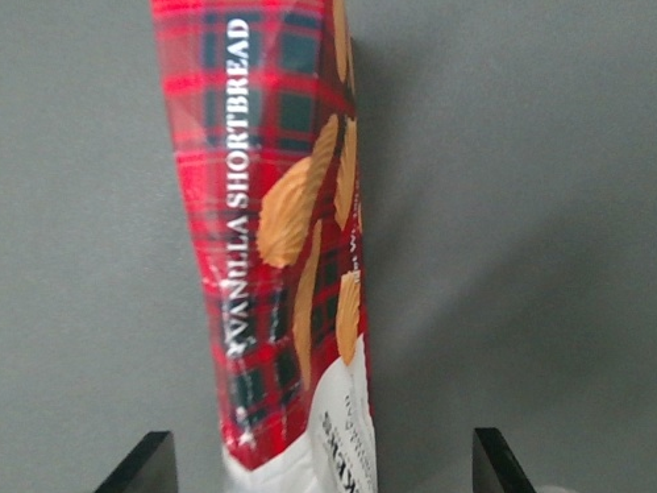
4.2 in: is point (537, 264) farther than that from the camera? yes
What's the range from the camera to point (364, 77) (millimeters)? Depth: 216 mm.
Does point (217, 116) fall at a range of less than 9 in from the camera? yes
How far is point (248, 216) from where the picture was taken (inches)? Maybe 4.4 in.
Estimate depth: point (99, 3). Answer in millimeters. It's 219 mm away.
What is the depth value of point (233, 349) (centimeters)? It's roughly 11.2 cm from the lens.
